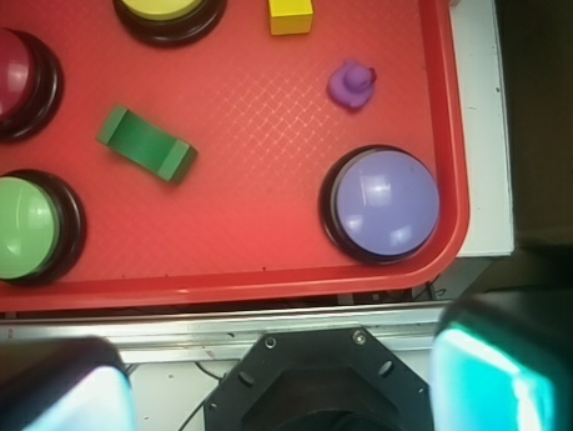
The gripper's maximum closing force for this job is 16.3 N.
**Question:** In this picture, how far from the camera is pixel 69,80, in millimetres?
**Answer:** 315 mm.

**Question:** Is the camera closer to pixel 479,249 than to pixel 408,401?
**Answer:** No.

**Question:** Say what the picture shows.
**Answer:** A red tray seen from above holds several domed push buttons, a green curved block, a yellow block and a small purple duck, with parts of a gripper at the bottom edge.

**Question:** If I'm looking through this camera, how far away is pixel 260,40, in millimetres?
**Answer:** 322 mm.

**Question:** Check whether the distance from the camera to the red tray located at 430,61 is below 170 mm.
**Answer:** No.

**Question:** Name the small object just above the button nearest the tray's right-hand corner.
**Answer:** It is a small purple toy duck.

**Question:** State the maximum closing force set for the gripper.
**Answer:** The maximum closing force is 16.3 N.

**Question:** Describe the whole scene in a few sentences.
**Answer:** A red tray with a textured base sits on a white surface, holding four domed buttons with dark bases in red, yellow, green and purple-blue. A green arched block, a yellow block and a small purple duck lie among them. Along the bottom are a metal rail, a dark angular fixture and two blurry gripper fingers with a teal or pale blue glow.

